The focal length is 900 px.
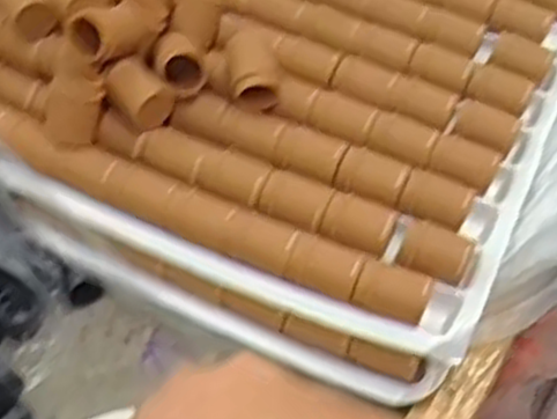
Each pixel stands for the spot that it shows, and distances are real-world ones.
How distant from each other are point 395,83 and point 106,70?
155mm

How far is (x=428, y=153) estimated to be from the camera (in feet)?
1.55

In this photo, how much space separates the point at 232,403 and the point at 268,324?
0.17 m

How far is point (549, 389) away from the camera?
757 millimetres

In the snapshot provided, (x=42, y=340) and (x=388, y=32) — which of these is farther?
(x=388, y=32)

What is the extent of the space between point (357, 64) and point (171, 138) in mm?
113

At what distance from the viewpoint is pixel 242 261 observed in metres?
0.44

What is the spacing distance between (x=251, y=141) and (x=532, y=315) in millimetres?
167

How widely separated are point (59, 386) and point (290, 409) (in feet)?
0.70

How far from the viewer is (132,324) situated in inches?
18.20

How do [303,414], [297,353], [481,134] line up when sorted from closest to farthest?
[303,414], [297,353], [481,134]

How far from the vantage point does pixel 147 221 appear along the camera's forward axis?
449mm

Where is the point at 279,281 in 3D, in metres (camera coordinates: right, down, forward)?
(0.000, 0.035, 0.435)

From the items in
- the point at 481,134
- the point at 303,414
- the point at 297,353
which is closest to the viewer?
the point at 303,414

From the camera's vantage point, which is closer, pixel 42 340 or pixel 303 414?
pixel 303 414

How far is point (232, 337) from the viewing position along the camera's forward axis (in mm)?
444

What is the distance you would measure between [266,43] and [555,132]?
16.1cm

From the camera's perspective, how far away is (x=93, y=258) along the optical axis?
45.7 centimetres

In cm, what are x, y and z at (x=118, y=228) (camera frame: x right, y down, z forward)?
(-8.0, 1.0, 44.8)

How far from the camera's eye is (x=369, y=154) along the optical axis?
464 mm

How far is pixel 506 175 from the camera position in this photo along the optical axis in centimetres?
48.4

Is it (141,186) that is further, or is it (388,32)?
(388,32)

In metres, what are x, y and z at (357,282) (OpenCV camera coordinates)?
(0.037, 0.035, 0.426)
